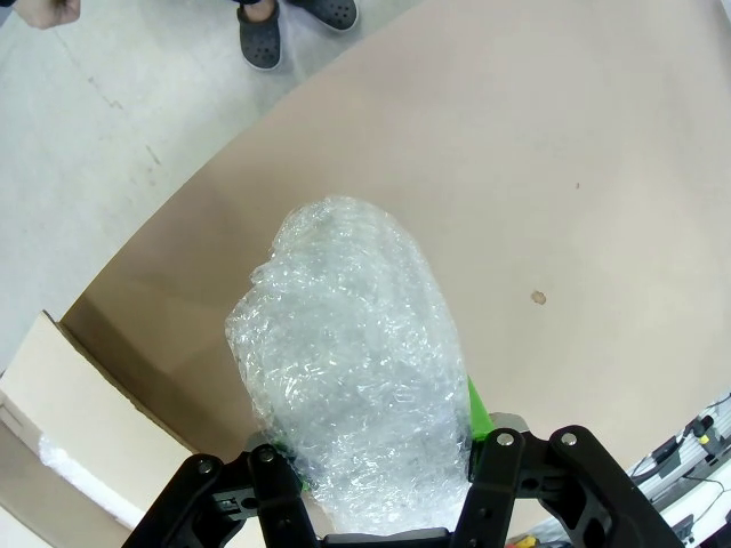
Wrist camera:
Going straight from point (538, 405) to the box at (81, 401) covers 0.397 m.
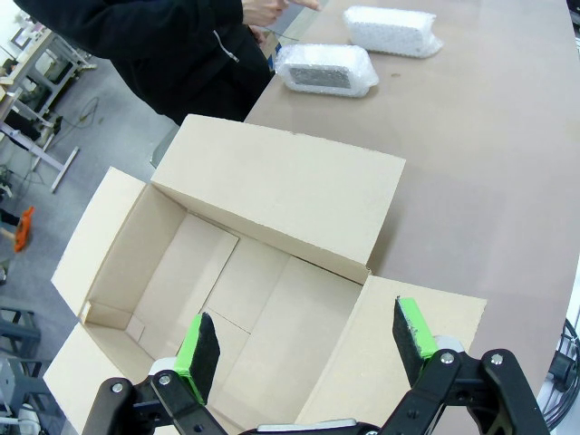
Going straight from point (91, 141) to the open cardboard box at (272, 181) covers 2.826 m.
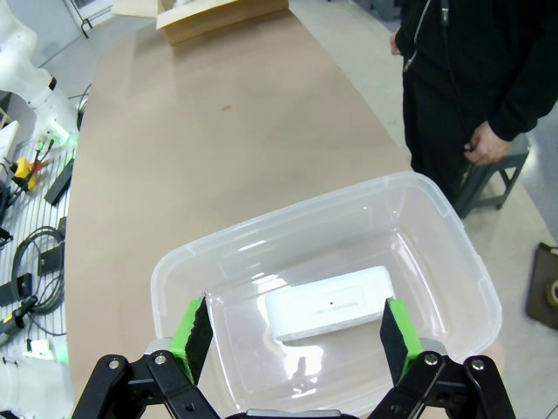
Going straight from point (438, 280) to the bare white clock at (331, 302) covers 0.152 m.
